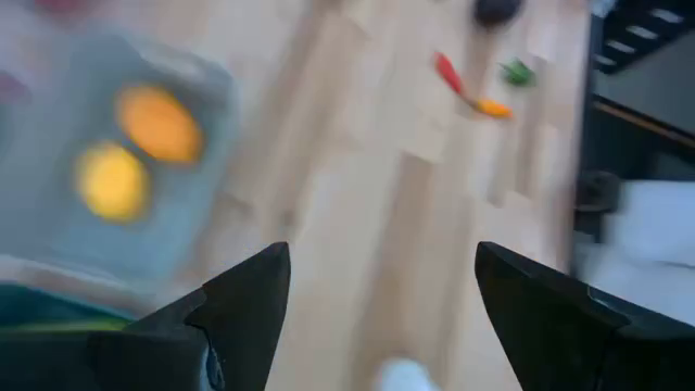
Camera distance of the point at (266, 292)? Reply in plain English.
Answer:
The camera sees the point at (266, 292) at a depth of 0.085 m.
For this image, is the point at (228, 241) less than 0.9 m away from the camera?
Answer:
yep
The point at (439, 17) or the point at (40, 74), which one's closer? Reply in plain English.
Answer:
Comparing the point at (40, 74) with the point at (439, 17), the nearer to the camera is the point at (40, 74).
Depth of the point at (339, 214) from the viewer? Reply in plain English.
Answer:
The range from the camera to the point at (339, 214) is 0.380 m.
distance from camera to the point at (240, 193)? Reply in plain English.
Answer:
The point at (240, 193) appears at a camera distance of 0.362 m.
What distance is the point at (303, 244) from the camera at? Reply in plain English.
Answer:
The point at (303, 244) sits 0.364 m from the camera.
